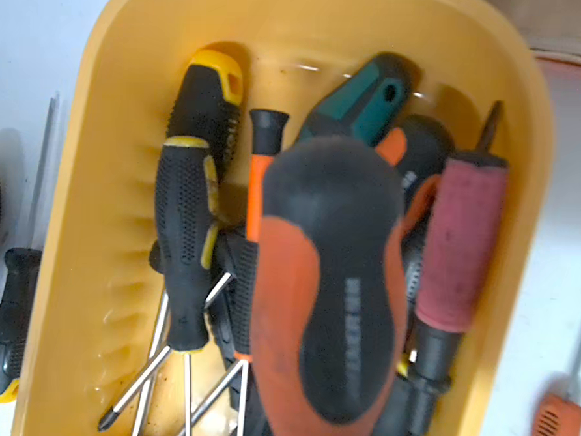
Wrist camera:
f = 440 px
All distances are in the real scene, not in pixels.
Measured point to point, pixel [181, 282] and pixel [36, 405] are 7 cm apart.
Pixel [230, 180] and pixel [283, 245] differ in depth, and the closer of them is pixel [283, 245].
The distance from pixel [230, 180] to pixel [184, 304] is 6 cm.
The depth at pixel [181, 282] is 18 cm.
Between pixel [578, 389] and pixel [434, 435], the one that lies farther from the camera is pixel [578, 389].
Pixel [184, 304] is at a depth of 18 cm.
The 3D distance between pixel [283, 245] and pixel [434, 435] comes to 13 cm.
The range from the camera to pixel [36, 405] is 17 cm.
